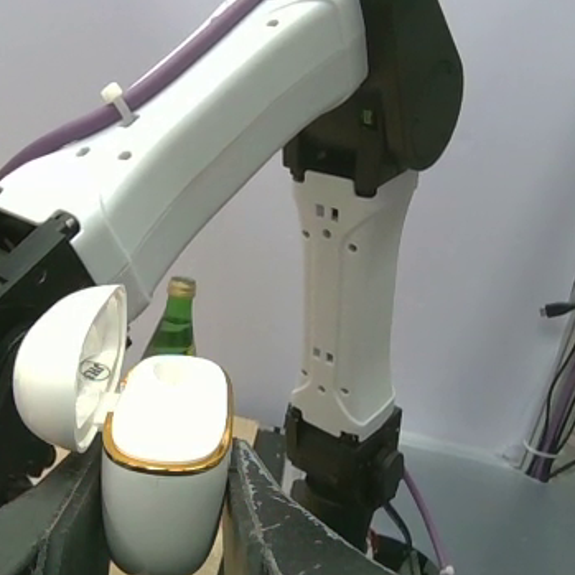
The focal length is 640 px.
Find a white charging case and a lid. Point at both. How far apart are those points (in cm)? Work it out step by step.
White charging case: pixel (165, 420), depth: about 11.1 cm
Lid: pixel (70, 356), depth: about 10.3 cm
Gap across the image: about 1.9 cm
Depth gap = 11.1 - 10.3 = 0.8 cm
Total distance = sqrt(gap across the image^2 + depth gap^2) = sqrt(1.9^2 + 0.8^2) = 2.1 cm
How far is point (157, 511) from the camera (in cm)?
10.5
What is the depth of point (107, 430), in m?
0.111
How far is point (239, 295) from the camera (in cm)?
80.1
